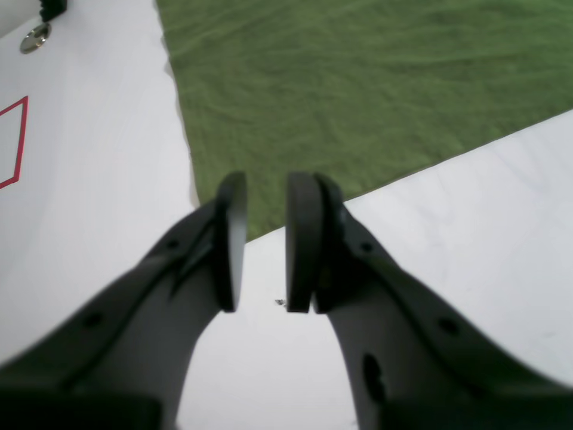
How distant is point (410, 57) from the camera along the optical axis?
0.292 meters

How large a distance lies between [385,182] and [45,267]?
1.182 feet

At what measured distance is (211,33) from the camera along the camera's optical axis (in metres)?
0.391

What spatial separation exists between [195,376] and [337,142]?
0.224 m

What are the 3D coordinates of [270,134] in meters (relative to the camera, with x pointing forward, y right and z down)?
(0.308, -0.016, -0.076)

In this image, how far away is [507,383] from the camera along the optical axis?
0.166 feet

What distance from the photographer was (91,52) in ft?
1.526

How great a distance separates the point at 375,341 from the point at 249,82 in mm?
320

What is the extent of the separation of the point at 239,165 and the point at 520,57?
0.245 m

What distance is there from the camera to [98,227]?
0.336 m

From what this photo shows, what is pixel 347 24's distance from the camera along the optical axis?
32.7cm

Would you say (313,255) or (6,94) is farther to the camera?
(6,94)

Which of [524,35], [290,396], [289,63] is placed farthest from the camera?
[289,63]

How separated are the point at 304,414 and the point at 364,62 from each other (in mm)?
294

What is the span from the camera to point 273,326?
24.2 cm

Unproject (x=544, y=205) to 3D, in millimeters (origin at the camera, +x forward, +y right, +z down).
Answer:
(219, 168, -6)

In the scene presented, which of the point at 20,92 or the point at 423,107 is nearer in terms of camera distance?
the point at 423,107

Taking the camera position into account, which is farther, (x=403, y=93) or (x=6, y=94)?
(x=6, y=94)

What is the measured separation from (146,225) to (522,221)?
12.19 inches

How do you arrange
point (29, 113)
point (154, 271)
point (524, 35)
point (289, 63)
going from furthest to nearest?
point (29, 113) > point (289, 63) > point (524, 35) > point (154, 271)

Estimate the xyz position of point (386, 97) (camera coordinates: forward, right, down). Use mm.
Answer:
(285, 86, -101)

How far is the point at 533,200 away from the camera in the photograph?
22.1 cm

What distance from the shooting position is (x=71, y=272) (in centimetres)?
32.6
